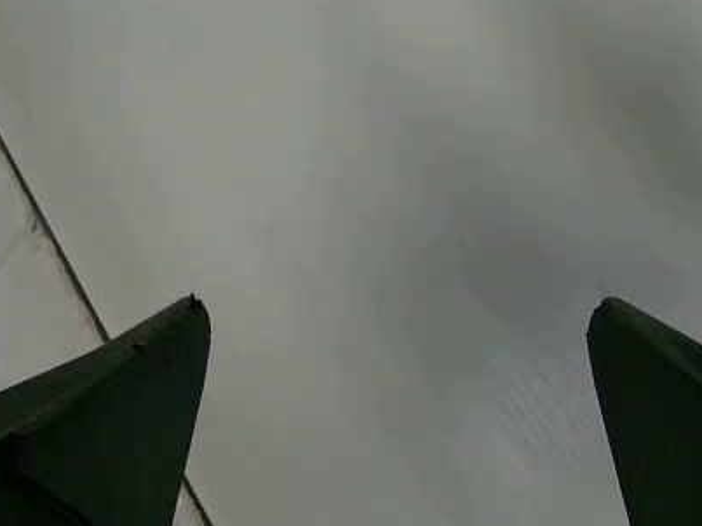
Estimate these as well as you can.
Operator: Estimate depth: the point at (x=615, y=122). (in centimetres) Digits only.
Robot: 23.4
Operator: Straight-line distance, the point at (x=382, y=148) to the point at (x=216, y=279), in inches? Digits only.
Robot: 4.4
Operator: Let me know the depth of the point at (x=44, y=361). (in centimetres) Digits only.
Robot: 41.3
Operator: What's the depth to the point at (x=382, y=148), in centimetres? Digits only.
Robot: 28.6
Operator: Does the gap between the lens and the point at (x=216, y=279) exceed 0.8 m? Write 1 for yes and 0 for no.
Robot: 0
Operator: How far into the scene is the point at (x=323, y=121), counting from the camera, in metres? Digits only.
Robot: 0.301
